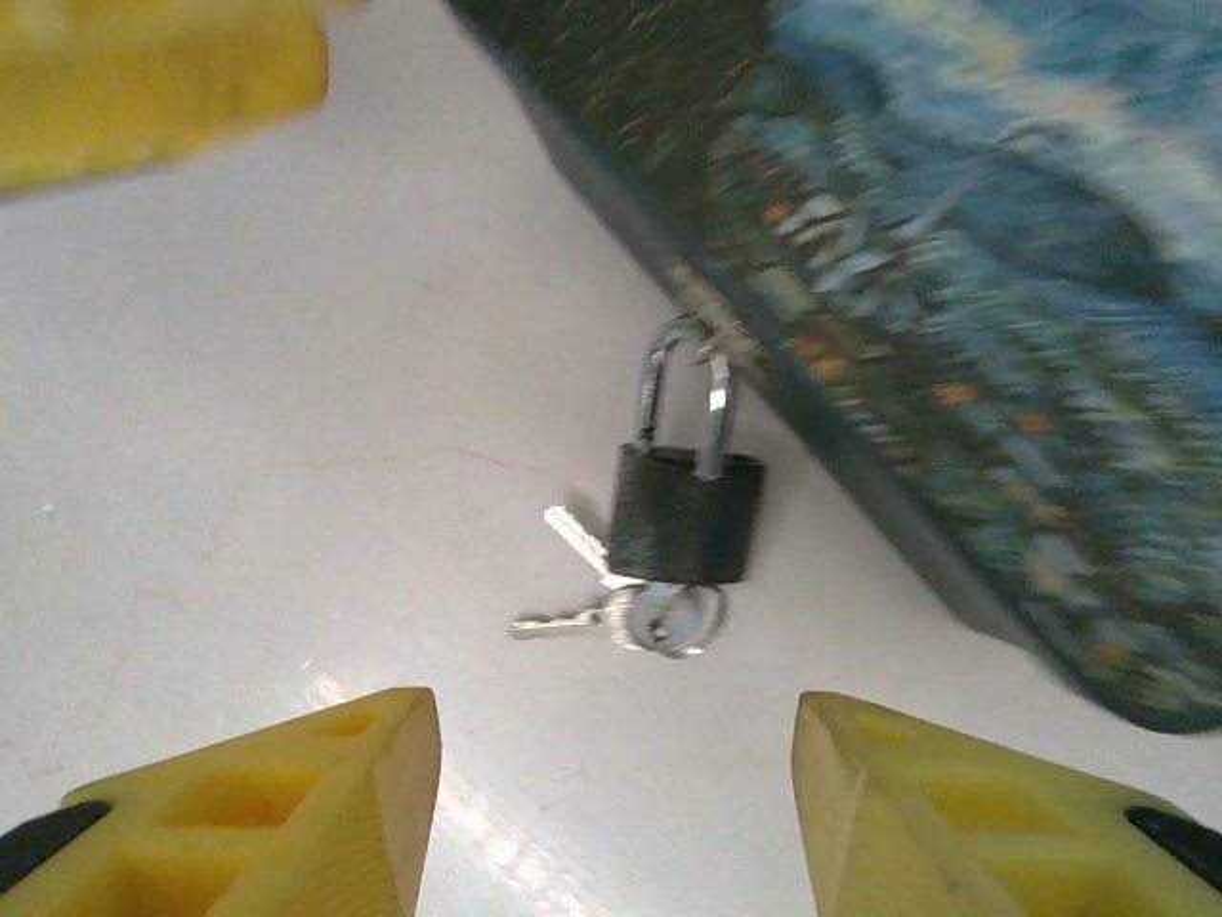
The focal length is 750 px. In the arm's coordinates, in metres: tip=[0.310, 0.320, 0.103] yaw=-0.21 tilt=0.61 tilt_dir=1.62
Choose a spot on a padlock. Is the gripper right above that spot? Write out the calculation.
Padlock: at (684, 511)
Where the gripper would land: (677, 644)
Error right in the picture: about 0.004 m
Error up in the picture: about 0.030 m
Picture right, in the arm's axes = (cos(yaw), sin(yaw)) = (cos(-0.21), sin(-0.21)) = (0.978, -0.208)
Picture up, in the arm's axes = (-sin(yaw), cos(yaw)) = (0.208, 0.978)
Move = error right * picture right + error up * picture up = 0.004 * (0.978, -0.208) + 0.030 * (0.208, 0.978) = (0.010, 0.029) m
New position = tip + move = (0.310, 0.320) + (0.010, 0.029) = (0.320, 0.349) m
Length of the move = sqrt(0.010^2 + 0.029^2) = 0.031 m
Lined up (within 0.02 m)? 0.031 >= 0.02, so no
